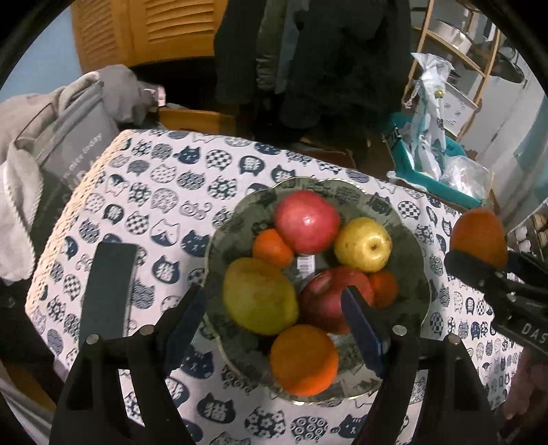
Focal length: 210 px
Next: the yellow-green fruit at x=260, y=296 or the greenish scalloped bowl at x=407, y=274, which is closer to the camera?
The yellow-green fruit.

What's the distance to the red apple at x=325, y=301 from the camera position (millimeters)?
170 millimeters.

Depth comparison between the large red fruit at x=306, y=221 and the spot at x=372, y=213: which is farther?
The spot at x=372, y=213.

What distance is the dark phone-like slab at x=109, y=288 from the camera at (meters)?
0.20 meters.

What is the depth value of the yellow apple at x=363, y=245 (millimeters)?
186 millimeters.

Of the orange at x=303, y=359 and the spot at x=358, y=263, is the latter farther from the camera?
Yes.

